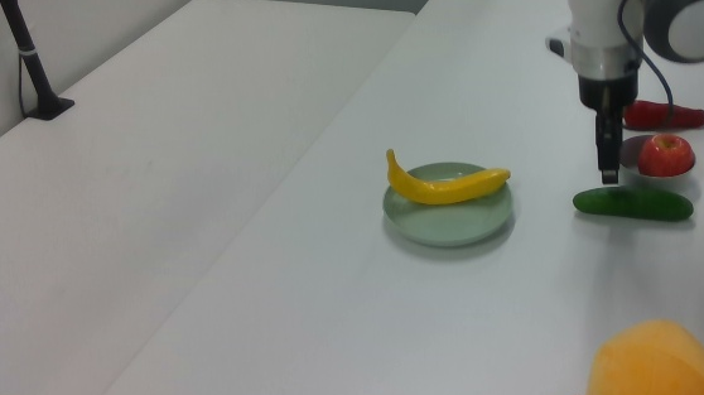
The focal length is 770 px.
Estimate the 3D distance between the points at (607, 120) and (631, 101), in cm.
3.8
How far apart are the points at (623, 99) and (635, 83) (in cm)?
2.5
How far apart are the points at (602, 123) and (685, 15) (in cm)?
22.9
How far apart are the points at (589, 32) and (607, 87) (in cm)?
8.9
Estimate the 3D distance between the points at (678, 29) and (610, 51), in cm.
12.6
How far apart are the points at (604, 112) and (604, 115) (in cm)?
0.4
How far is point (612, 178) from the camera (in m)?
1.046
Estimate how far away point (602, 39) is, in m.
0.919
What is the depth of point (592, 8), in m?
0.895
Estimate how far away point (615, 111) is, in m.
0.991
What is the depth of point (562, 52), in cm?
100.1
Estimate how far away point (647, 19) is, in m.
0.830
